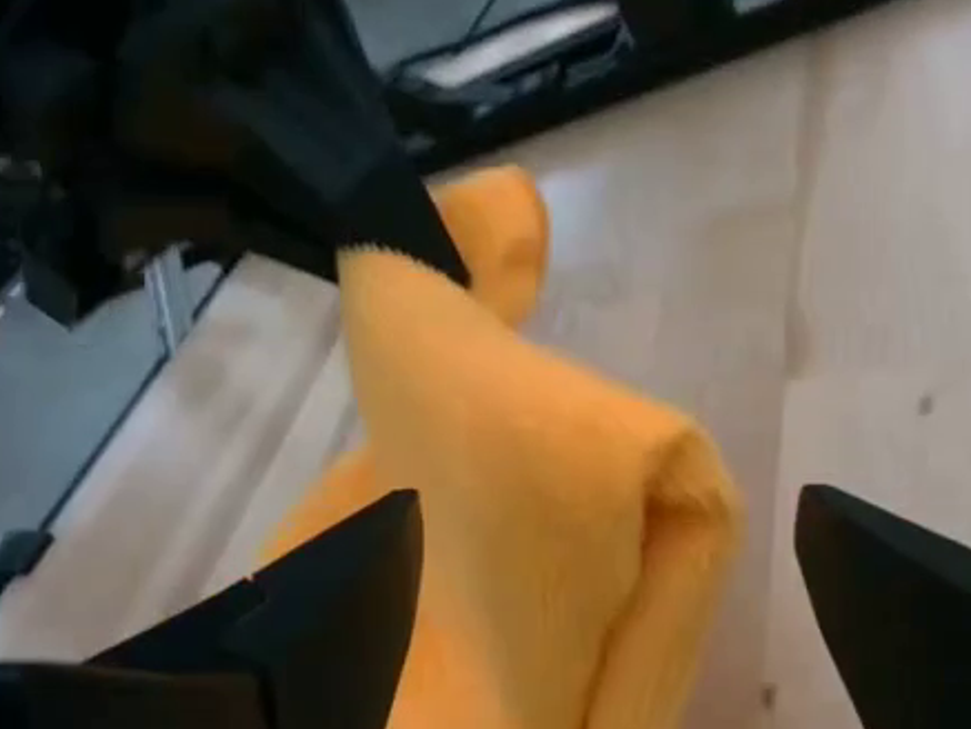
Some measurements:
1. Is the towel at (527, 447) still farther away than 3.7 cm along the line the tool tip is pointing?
No.
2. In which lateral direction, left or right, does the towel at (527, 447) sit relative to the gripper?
Left for the towel at (527, 447).
